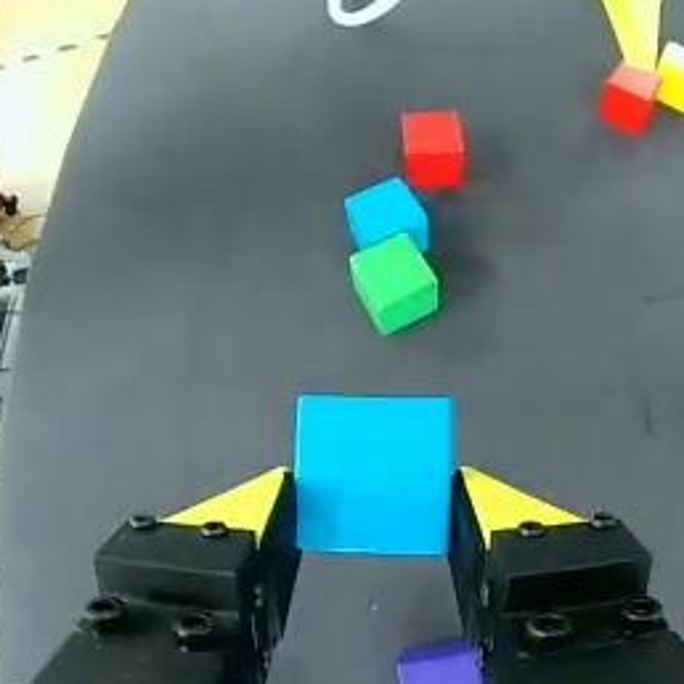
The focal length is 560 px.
<question>With an aperture of 7 cm, is the gripper wide enough for the green cube seen at column 396, row 285? Return a boolean.</question>
<answer>True</answer>
<question>if the fingers only open to 1 cm, is the blue cube seen at column 372, row 457 too wide for them? Return a boolean.</question>
<answer>True</answer>
<question>From where the camera sits, is the red cube seen at column 433, row 133 farther or closer than the blue cube seen at column 372, row 457?</question>
<answer>Farther</answer>
<question>To drag the blue cube seen at column 372, row 457 across to the green cube seen at column 396, row 285, does it go up or down in the image?</question>
<answer>Up</answer>
